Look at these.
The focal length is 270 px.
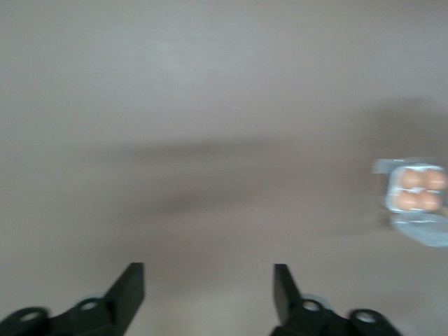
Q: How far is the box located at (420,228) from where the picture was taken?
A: 19.5 inches
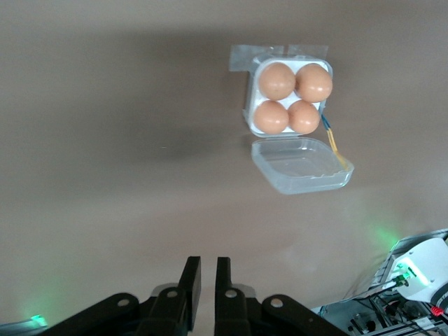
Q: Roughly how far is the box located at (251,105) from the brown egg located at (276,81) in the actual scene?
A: 1.8 inches
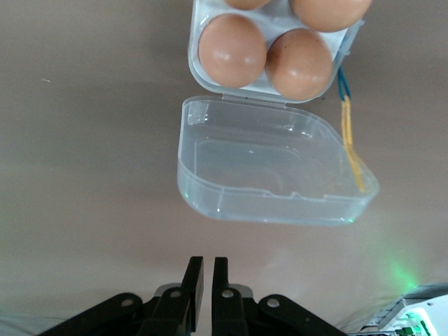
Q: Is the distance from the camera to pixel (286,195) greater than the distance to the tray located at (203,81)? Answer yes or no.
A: No
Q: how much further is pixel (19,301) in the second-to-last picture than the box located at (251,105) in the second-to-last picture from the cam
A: 5.0 inches
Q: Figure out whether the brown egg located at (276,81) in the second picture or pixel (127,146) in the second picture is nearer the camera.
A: The brown egg located at (276,81) in the second picture
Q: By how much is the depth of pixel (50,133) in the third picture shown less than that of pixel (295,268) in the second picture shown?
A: 16.3 inches
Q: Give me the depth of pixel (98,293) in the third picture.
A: 17.2 inches
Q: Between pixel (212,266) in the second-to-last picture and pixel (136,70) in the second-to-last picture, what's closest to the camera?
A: Pixel (136,70) in the second-to-last picture
